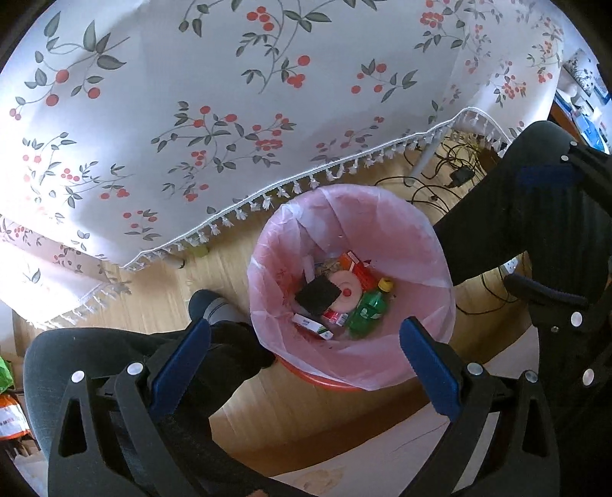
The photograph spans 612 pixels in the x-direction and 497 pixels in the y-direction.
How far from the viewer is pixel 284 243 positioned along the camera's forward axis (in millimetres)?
369

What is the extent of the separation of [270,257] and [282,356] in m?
0.145

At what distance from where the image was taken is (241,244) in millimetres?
638

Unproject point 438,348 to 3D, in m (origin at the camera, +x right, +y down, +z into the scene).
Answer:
(0.053, 0.037, 0.075)

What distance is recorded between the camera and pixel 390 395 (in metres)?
0.504

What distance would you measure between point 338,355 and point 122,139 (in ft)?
1.371

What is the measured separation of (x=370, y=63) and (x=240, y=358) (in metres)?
0.431

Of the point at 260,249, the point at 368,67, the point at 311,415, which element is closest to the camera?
the point at 368,67

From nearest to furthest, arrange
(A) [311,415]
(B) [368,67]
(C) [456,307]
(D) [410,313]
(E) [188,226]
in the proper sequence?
(B) [368,67] < (E) [188,226] < (D) [410,313] < (A) [311,415] < (C) [456,307]

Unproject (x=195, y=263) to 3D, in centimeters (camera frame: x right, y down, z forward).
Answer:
(-30.7, 2.7, 62.7)

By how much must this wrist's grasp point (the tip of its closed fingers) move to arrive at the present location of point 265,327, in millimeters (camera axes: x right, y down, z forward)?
(-49, 64, 171)

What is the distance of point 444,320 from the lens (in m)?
0.292

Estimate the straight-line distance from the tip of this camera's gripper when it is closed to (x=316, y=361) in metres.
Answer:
0.214

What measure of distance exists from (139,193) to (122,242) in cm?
10.9

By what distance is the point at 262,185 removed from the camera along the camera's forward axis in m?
0.290

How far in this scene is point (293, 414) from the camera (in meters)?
0.502

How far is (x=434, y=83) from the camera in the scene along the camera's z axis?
18.1 cm

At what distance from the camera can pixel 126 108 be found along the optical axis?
11.1 centimetres

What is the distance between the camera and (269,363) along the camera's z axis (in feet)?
1.692

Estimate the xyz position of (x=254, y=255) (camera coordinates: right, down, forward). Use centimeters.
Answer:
(-6.8, 0.3, 33.0)

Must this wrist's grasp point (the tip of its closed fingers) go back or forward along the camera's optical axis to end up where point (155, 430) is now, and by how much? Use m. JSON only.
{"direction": "back", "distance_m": 0.091}

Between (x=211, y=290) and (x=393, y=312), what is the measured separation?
463 millimetres

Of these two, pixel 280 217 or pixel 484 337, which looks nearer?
pixel 280 217

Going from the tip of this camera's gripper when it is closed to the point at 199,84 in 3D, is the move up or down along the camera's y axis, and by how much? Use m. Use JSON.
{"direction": "up", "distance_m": 0.158}

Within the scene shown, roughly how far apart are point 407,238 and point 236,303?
0.447m

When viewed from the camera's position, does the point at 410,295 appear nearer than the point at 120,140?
No
